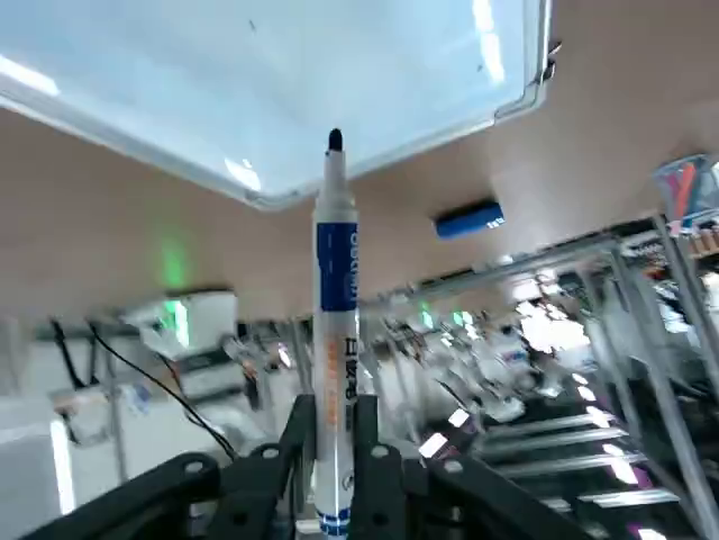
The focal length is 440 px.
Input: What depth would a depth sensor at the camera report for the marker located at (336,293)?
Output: Roughly 5.2 inches.
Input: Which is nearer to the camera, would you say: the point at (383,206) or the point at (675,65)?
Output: The point at (675,65).
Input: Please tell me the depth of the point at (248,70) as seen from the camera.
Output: Roughly 10.5 inches.
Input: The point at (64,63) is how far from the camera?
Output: Roughly 8.8 inches.
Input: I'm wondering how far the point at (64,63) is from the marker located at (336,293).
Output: Roughly 8.2 inches.
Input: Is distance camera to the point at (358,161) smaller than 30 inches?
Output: Yes.
